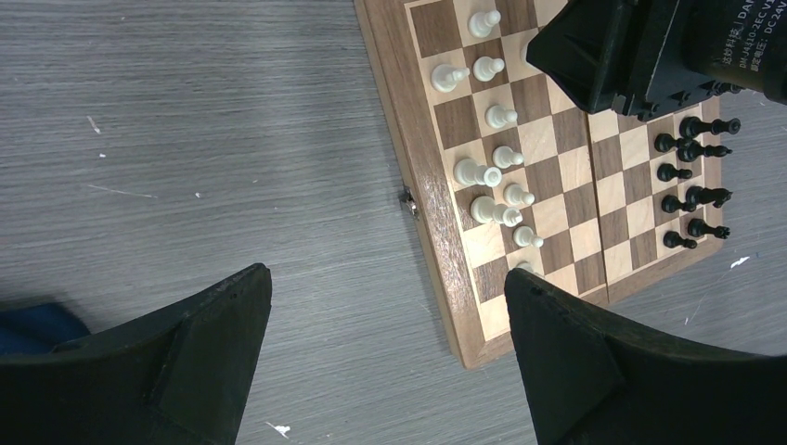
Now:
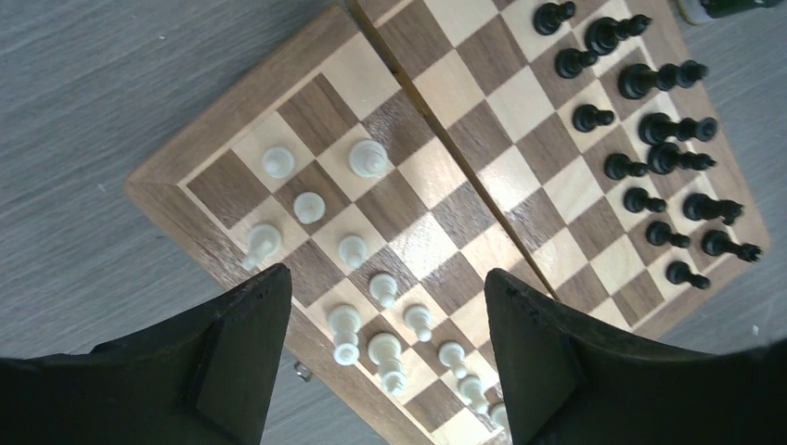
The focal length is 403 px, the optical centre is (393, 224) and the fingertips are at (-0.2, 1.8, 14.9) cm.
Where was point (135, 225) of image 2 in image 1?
[332, 29]
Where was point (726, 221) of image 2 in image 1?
[716, 203]
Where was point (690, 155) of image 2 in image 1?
[712, 146]
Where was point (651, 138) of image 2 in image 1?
[689, 132]
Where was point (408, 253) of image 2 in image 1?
[525, 142]
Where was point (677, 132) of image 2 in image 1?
[711, 128]
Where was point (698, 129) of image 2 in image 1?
[729, 125]
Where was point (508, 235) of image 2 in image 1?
[589, 158]
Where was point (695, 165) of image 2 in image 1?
[716, 153]
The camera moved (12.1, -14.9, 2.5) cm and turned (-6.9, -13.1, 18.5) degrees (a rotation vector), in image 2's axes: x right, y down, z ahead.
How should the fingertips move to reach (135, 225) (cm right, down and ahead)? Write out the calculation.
Same point in image 1: (332, 29)
Lens distortion: small
Corrected for the turn = (332, 29) rotated by (6.9, 13.1, -18.5) degrees = (353, -11)
Parallax in y = -11 - 225 = -236 px
Pixels from centre = -11 - 224 = -235 px
Depth = (focal length * move down - pixels from centre * move ahead) / parallax = (403 * (-14.9) - (-235) * 2.5) / (-236) = (-6004.7 - (-587.5)) / (-236) = -5417.2 / (-236) = 23.0 cm
Right of the camera: about -14.9 cm
Down from the camera: about 0.0 cm
Offset = (right, down, depth) - fingertips = (-14.9, 0.0, 23.0) - (-0.2, 1.8, 14.9) = (-14.7, -1.8, 8.1) cm
Would closing now pinch that exact spot? no
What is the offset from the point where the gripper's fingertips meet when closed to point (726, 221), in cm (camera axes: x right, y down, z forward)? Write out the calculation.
Same point in image 1: (716, 203)
Lens distortion: small
Corrected for the turn = (716, 203) rotated by (6.9, 13.1, -18.5) degrees = (878, -8)
Parallax in y = -8 - 221 = -229 px
Pixels from centre = -8 - 224 = -232 px
Depth = (focal length * move down - pixels from centre * move ahead) / parallax = (403 * (-14.9) - (-232) * 2.5) / (-229) = (-6004.7 - (-580)) / (-229) = -5424.7 / (-229) = 23.7 cm
Right of the camera: about 19.9 cm
Down from the camera: about -0.2 cm
Offset = (right, down, depth) - fingertips = (19.9, -0.2, 23.7) - (-0.2, 1.8, 14.9) = (20.1, -2.0, 8.8) cm
Would closing now pinch that exact spot? no
